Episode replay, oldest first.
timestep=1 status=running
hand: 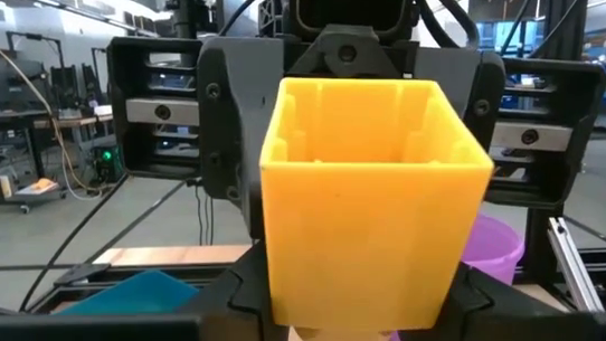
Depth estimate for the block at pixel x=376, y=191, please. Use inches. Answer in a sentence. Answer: From the look of it, the block at pixel x=376, y=191 is 2.0 inches from the camera.
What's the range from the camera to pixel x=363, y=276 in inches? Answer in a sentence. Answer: From the lens, pixel x=363, y=276 is about 2.4 inches away.
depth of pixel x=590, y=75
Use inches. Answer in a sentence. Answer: In camera coordinates, pixel x=590, y=75 has a depth of 5.2 inches.
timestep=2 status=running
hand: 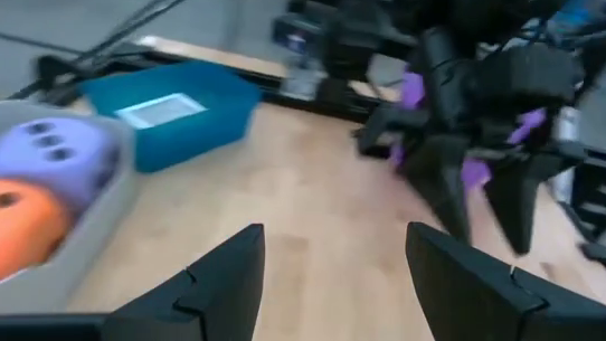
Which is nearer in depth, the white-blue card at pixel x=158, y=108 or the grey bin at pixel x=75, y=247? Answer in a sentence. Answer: Of the white-blue card at pixel x=158, y=108 and the grey bin at pixel x=75, y=247, the lower depth value goes to the grey bin.
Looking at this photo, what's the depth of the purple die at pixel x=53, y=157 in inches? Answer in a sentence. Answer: Relative to the camera, the purple die at pixel x=53, y=157 sits at a depth of 11.4 inches.
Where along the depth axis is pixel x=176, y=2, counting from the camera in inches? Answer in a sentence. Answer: Pixel x=176, y=2 has a depth from the camera of 142.6 inches.
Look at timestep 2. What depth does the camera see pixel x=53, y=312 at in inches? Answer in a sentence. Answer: Pixel x=53, y=312 appears at a camera distance of 10.4 inches.
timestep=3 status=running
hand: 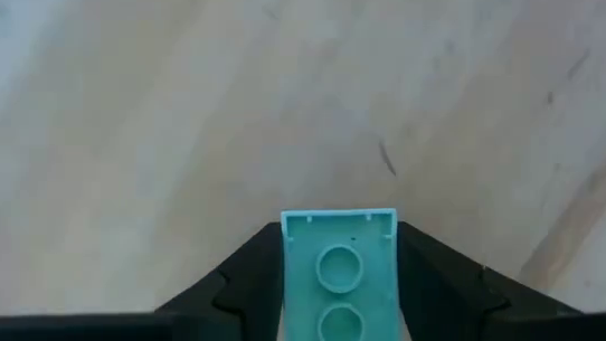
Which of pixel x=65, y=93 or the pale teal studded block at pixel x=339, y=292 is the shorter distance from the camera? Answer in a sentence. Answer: For pixel x=65, y=93 versus the pale teal studded block at pixel x=339, y=292, closer to the camera is the pale teal studded block at pixel x=339, y=292.
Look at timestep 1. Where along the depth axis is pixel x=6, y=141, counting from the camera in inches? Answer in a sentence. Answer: Pixel x=6, y=141 has a depth from the camera of 156.9 inches.
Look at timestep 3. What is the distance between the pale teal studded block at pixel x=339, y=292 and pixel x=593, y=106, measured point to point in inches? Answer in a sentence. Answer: distance from the pale teal studded block at pixel x=339, y=292 to pixel x=593, y=106 is roughly 4.1 inches
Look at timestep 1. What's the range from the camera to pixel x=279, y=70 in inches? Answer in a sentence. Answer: Relative to the camera, pixel x=279, y=70 sits at a depth of 4.7 inches.
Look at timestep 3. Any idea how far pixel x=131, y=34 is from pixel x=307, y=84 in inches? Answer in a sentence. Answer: The actual distance between pixel x=131, y=34 and pixel x=307, y=84 is close to 2.8 inches.
